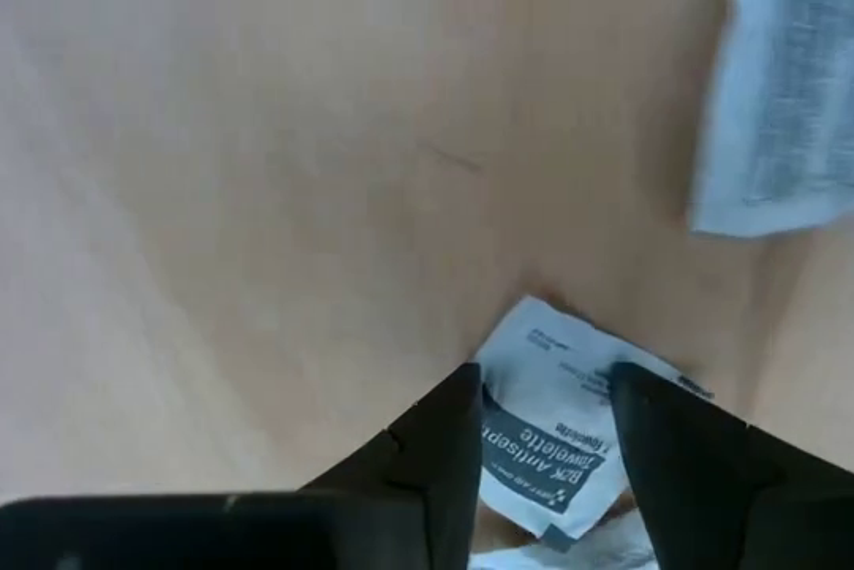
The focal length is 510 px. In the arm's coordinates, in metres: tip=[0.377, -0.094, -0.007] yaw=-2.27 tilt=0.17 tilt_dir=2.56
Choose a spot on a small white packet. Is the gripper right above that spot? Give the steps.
Small white packet: pixel (554, 475)
Spot straight below the gripper: (545, 379)
Gap right in the image: about 0.003 m
Gap up in the image: about -0.024 m
Image right, in the arm's axes = (cos(yaw), sin(yaw)) = (cos(-2.27), sin(-2.27)) = (-0.644, -0.765)
Image up, in the arm's axes = (-sin(yaw), cos(yaw)) = (0.765, -0.644)
Move = gap right * image right + gap up * image up = 0.003 * (-0.644, -0.765) + (-0.024) * (0.765, -0.644) = (-0.020, 0.013) m
Goal = tip + move = (0.377, -0.094) + (-0.020, 0.013) = (0.357, -0.081) m
Distance to move = sqrt((-0.020)^2 + 0.013^2) = 0.024 m
Lined up (within 0.02 m)? 0.024 >= 0.02, so no
